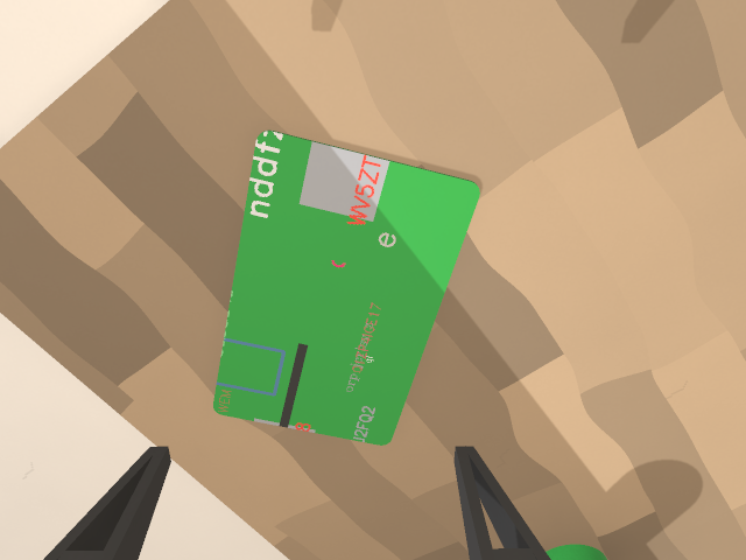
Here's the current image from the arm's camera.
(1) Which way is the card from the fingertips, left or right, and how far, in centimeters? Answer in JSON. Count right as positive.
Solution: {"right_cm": 0.3}
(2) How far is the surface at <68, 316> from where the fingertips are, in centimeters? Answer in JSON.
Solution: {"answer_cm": 8.3}
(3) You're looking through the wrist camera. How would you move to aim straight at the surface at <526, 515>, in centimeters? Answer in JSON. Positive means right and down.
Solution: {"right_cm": 6.4, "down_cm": 7.1}
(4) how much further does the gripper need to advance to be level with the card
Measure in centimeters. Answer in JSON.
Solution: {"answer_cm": 4.4}
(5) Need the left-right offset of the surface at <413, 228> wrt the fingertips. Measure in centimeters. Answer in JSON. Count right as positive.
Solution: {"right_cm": 2.3}
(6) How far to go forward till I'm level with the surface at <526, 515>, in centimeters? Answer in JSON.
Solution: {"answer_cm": 4.4}
